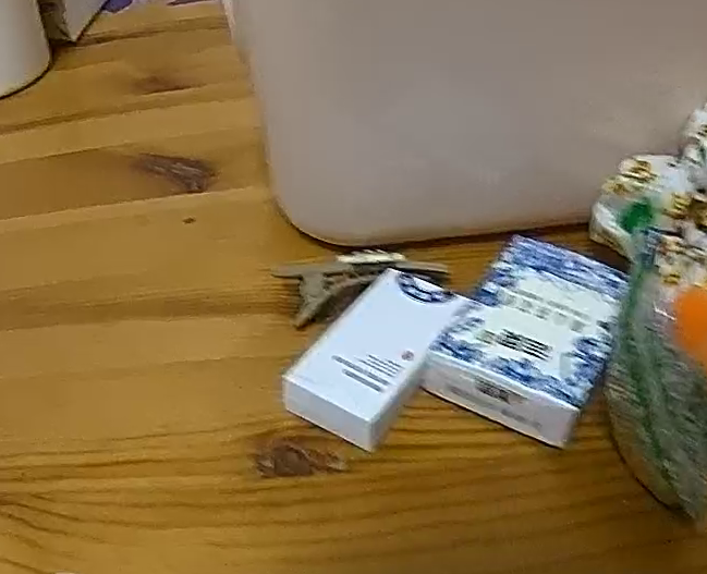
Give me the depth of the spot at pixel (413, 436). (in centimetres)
24.1 cm
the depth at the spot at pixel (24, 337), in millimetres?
283 mm
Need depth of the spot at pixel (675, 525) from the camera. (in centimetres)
21.1 cm
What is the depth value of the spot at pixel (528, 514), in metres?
0.218 m
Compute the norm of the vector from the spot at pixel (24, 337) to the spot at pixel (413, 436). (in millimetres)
148 mm
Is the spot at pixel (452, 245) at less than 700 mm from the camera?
Yes
